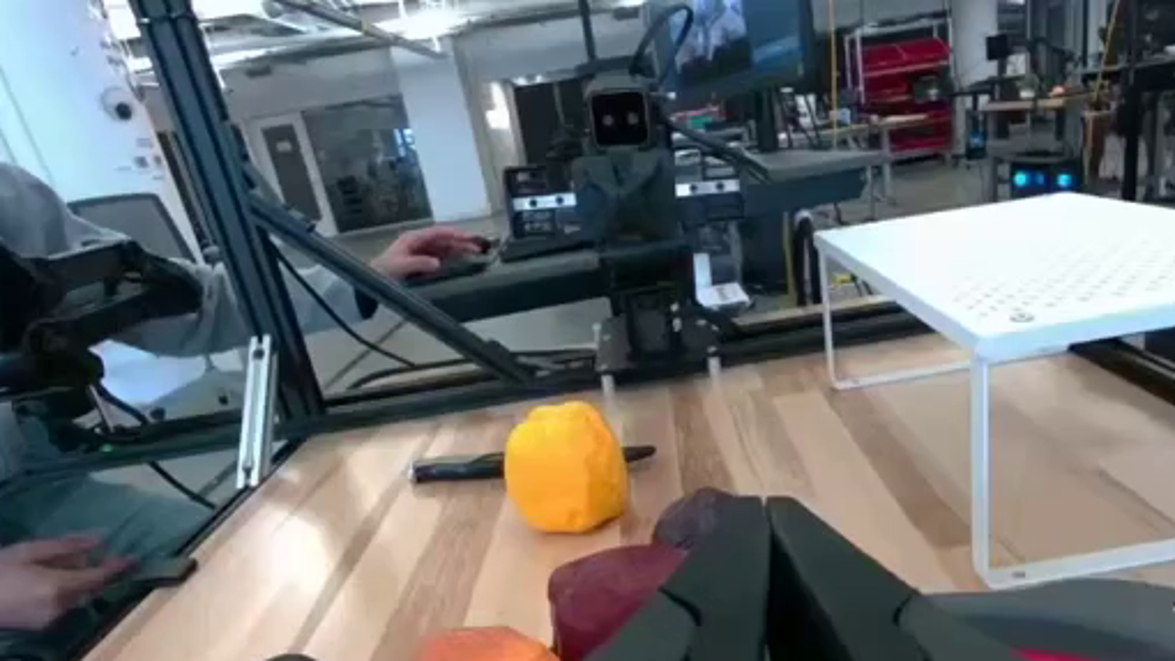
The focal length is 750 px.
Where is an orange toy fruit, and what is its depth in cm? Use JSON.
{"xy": [563, 452], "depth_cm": 46.9}
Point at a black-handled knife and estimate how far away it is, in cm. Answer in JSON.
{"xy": [445, 468], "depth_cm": 60.0}
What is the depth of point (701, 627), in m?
0.07
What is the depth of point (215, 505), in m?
0.61
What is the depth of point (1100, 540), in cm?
39.8
